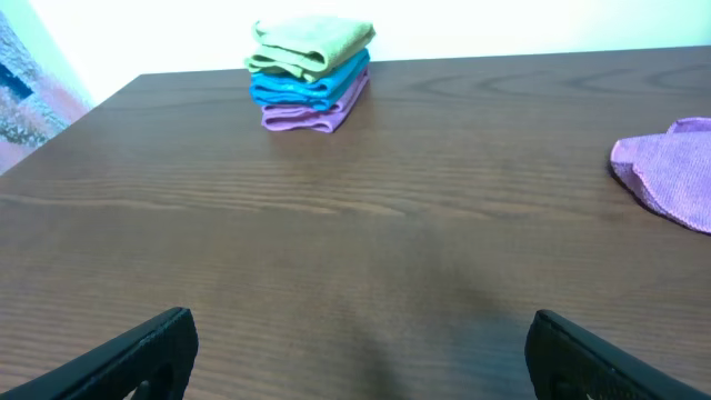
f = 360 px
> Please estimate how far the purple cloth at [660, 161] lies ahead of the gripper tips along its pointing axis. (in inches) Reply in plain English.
Looking down the gripper's axis, the fingertips are behind the purple cloth at [660, 161] by 8.7 in.
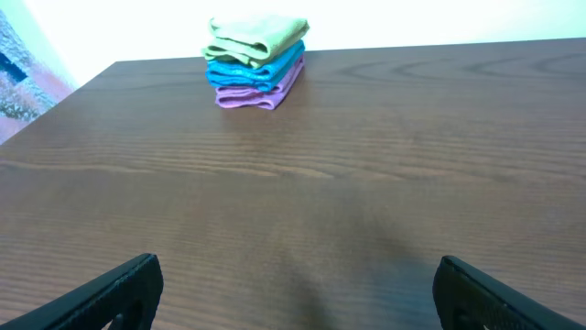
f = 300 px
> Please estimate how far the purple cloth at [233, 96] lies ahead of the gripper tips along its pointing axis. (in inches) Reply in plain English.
Looking down the gripper's axis, the fingertips are behind the purple cloth at [233, 96] by 14.8 in.
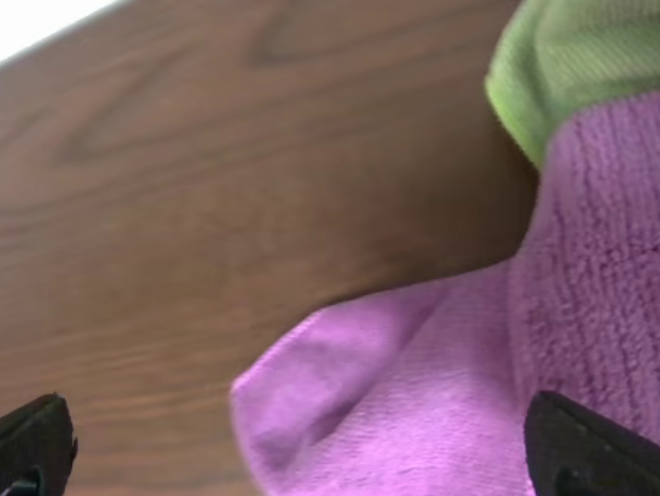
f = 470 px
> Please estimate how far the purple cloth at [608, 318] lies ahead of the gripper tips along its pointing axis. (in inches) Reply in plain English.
Looking down the gripper's axis, the fingertips are behind the purple cloth at [608, 318] by 1.6 in.
